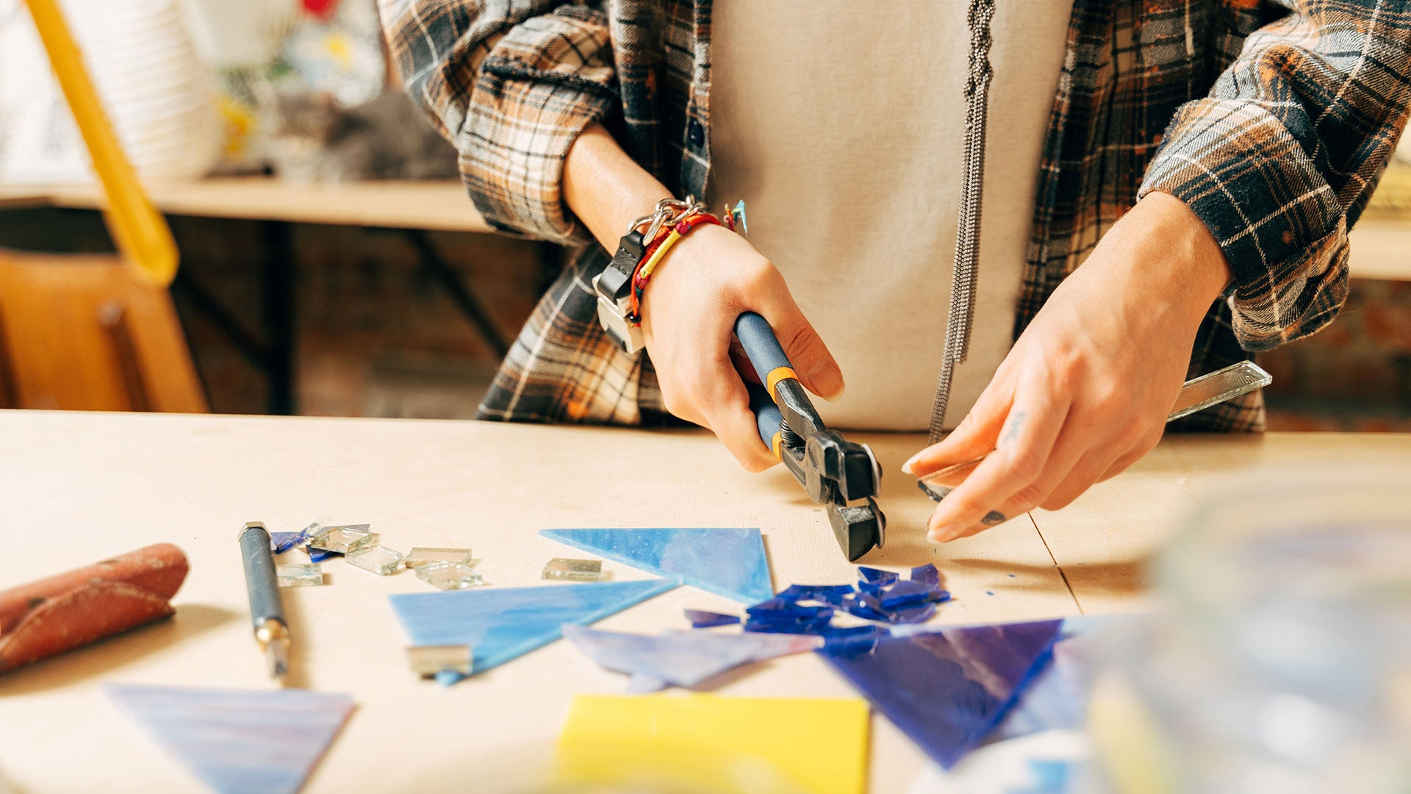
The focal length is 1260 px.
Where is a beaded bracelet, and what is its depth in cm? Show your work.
Position in the image: (661, 254)
Endpoints: (628, 318), (696, 212)
Apparent size = sqrt((696 - 628)**2 + (318 - 212)**2) = 126 px
Physical size ~ 6.4 cm
Distance = focal length * physical size / apparent size = 1260 * 6.4 / 126 = 64.0 cm
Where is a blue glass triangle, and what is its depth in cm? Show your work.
Position in the image: (512, 616)
Endpoints: (403, 628), (679, 582)
Apparent size = sqrt((679 - 403)**2 + (628 - 582)**2) = 280 px
Physical size ~ 11.4 cm
Distance = focal length * physical size / apparent size = 1260 * 11.4 / 280 = 51.3 cm
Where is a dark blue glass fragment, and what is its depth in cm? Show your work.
Position in the image: (944, 680)
Endpoints: (854, 685), (1043, 666)
Apparent size = sqrt((1043 - 854)**2 + (685 - 666)**2) = 190 px
Physical size ~ 7.1 cm
Distance = focal length * physical size / apparent size = 1260 * 7.1 / 190 = 47.1 cm
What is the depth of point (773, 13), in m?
0.709
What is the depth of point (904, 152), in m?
0.725
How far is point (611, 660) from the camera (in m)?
0.482
